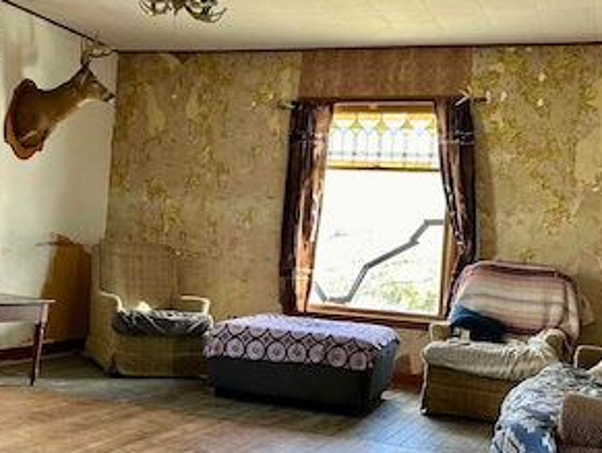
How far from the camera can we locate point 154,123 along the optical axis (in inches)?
328

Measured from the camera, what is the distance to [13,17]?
6885mm

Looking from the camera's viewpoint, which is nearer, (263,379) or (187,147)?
(263,379)

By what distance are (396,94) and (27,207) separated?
298 cm

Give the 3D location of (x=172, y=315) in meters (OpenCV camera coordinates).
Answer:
(-0.94, 0.65, 7.06)

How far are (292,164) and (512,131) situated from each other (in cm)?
168

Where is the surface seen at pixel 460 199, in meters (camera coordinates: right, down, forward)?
(1.17, -0.20, 7.45)

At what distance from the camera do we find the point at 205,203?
8175 mm

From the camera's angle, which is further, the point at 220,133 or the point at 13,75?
the point at 220,133

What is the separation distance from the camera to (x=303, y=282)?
25.7ft

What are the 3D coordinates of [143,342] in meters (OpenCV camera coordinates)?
(-1.13, 0.84, 6.91)

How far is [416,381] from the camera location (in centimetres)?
753

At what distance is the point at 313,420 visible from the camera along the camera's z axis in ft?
19.1

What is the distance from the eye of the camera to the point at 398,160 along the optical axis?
7.84m

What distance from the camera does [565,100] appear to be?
7.40 m

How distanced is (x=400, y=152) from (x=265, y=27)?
1.50 metres

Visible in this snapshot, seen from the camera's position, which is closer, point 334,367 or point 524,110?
point 334,367

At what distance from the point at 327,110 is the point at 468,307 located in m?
2.00

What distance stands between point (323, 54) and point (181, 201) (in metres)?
1.70

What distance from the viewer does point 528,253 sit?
744 cm

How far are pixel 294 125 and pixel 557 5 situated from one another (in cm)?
235
